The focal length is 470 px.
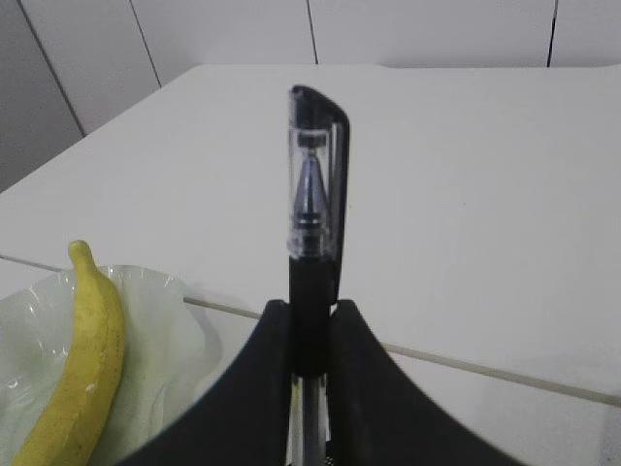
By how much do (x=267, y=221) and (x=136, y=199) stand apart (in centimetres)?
19.8

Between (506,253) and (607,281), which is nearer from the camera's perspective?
(607,281)

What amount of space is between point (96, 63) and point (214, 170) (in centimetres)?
69.2

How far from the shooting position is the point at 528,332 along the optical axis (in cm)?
34.8

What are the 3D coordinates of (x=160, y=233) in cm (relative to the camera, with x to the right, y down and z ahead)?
(-17.0, 2.1, 53.4)

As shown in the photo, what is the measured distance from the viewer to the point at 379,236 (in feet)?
1.526

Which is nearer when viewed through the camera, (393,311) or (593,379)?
(593,379)

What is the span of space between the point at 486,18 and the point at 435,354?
574mm

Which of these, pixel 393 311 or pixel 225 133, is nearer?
pixel 393 311

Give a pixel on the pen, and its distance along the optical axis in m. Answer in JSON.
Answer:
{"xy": [312, 223], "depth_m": 0.104}

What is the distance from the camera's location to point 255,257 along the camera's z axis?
1.543ft

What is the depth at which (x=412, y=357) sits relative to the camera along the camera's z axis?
0.348 m

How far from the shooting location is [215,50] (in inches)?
38.06

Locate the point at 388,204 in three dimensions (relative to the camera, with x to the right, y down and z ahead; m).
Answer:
(0.081, -0.011, 0.506)

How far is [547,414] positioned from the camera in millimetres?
299

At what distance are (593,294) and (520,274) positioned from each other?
53 mm

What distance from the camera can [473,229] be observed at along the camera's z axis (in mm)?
450

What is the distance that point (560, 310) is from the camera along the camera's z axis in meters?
0.358
